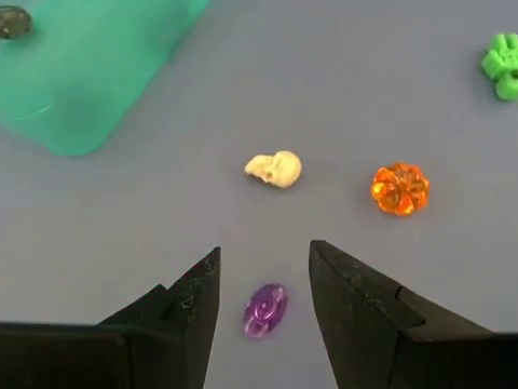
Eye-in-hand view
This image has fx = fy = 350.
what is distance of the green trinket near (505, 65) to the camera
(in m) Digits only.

0.165

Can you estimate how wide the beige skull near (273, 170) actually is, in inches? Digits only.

0.5

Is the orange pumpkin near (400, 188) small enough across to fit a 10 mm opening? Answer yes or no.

no

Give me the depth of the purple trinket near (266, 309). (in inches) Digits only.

5.6

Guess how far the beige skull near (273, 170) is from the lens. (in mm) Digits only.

156

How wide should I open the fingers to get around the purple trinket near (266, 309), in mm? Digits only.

15

